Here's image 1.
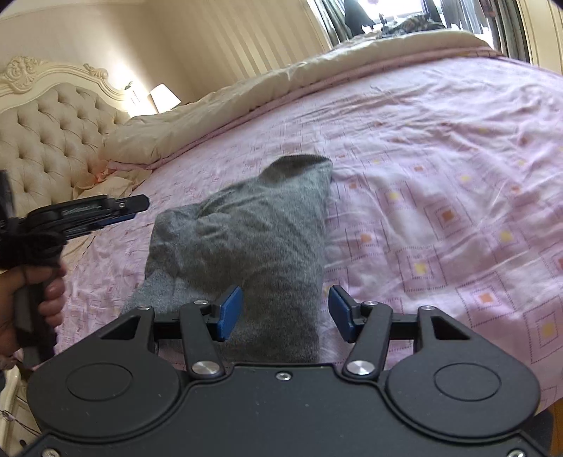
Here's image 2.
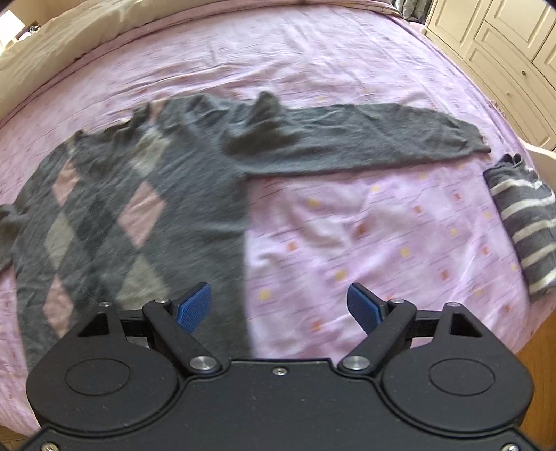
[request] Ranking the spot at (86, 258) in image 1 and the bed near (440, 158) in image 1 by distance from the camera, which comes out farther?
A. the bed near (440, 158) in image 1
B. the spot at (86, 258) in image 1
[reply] B
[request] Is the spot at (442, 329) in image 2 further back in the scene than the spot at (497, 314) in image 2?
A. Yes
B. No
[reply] B
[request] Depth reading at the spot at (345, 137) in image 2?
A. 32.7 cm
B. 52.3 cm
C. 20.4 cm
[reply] A
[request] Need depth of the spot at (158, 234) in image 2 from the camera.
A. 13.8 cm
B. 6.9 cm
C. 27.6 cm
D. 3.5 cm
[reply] C
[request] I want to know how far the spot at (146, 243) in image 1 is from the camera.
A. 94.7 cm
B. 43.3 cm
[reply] B
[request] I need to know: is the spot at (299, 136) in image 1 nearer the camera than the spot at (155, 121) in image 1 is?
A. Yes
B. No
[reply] A
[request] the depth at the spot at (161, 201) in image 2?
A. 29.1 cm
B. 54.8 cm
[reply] A
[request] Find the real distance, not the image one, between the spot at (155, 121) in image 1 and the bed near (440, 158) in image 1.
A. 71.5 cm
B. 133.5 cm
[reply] B
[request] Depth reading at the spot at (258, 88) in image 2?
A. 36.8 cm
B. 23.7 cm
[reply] A
